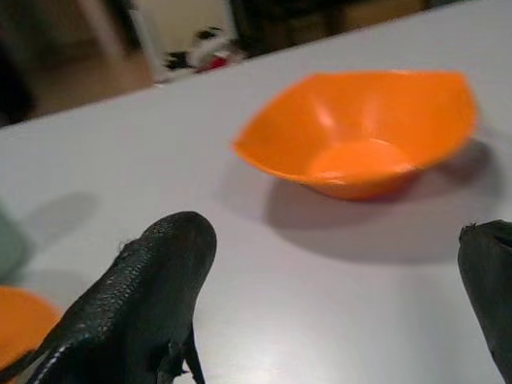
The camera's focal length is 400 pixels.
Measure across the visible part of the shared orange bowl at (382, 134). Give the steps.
Real span ≈ 17.7 cm
Endpoints: (235, 139), (472, 132)
Span in pixels = sqrt((472 - 235)^2 + (139 - 132)^2) = 237 px
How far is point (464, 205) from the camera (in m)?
0.286
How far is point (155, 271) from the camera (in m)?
0.071
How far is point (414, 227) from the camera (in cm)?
27.8
